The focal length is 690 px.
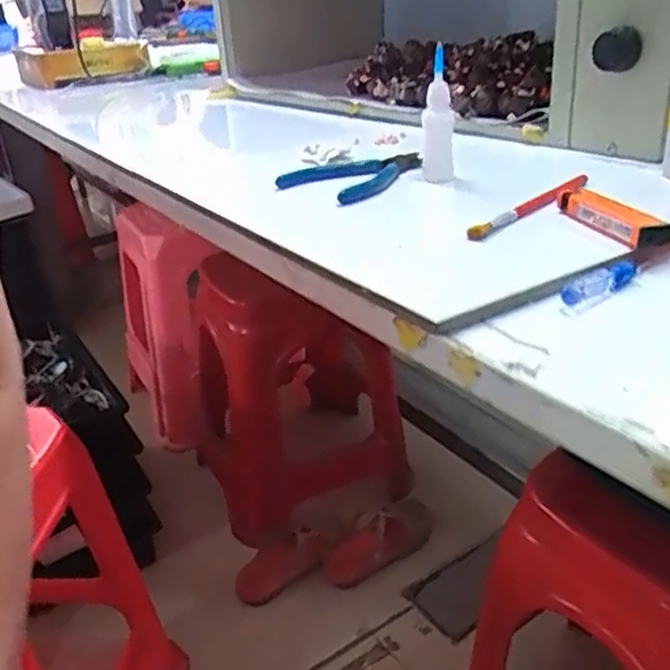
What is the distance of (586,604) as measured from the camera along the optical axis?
0.623 m

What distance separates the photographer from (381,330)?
0.348 meters

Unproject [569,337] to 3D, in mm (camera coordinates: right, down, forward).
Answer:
(139, 2, 411)

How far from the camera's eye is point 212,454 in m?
1.352

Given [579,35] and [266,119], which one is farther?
[266,119]

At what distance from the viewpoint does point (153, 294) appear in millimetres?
1453

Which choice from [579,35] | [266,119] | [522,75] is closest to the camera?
[579,35]

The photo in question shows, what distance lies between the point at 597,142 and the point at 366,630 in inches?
32.40

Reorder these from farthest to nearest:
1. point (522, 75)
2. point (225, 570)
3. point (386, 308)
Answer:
point (225, 570), point (522, 75), point (386, 308)

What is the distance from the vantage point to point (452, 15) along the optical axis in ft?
2.980

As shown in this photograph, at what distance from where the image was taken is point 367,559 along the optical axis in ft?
3.826

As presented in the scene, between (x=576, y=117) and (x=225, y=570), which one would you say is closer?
(x=576, y=117)

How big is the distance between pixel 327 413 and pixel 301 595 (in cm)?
52.5

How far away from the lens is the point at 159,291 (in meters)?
1.433

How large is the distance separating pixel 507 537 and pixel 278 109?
1.969ft

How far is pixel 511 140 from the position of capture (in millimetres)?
631

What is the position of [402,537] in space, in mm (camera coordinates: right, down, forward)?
(121, 362, 1243)

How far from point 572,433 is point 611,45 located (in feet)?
1.224

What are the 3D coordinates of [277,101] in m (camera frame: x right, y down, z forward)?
(-0.077, -0.308, 0.918)

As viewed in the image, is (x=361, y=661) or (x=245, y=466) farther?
(x=245, y=466)

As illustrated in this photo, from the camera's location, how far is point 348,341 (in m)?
1.259

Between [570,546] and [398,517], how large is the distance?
66.9 cm

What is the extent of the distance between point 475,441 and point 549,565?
2.015 ft
